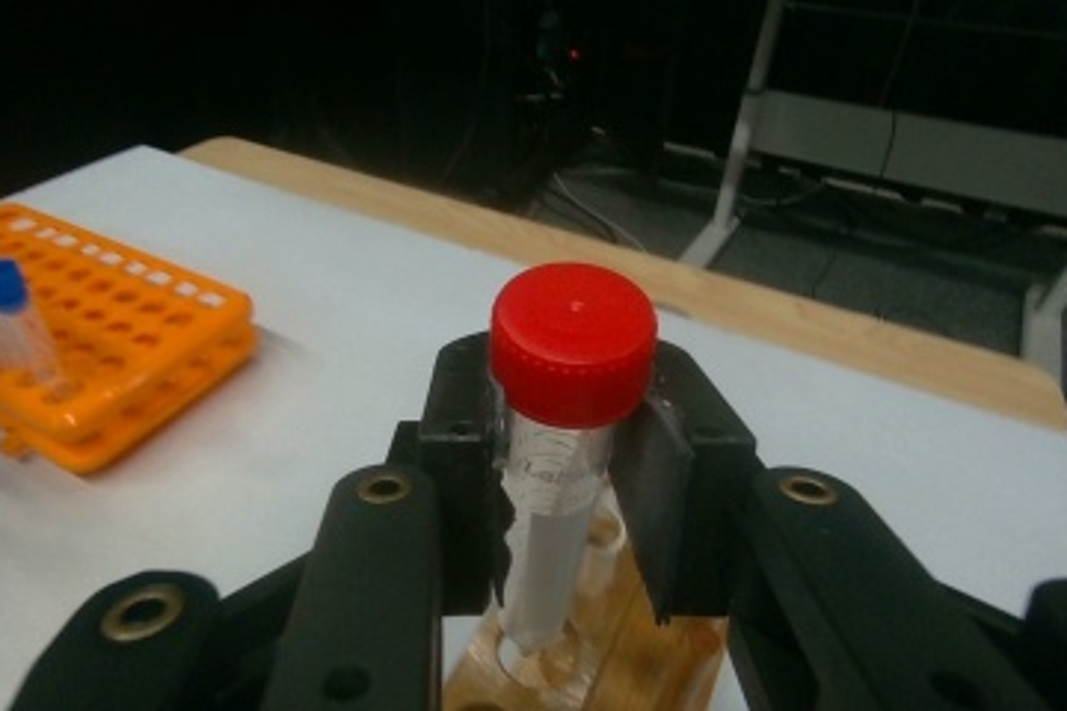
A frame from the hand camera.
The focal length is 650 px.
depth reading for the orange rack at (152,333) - 34.4 centimeters.
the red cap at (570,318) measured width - 2.0 centimeters.
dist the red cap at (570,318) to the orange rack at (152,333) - 32.5 centimeters.
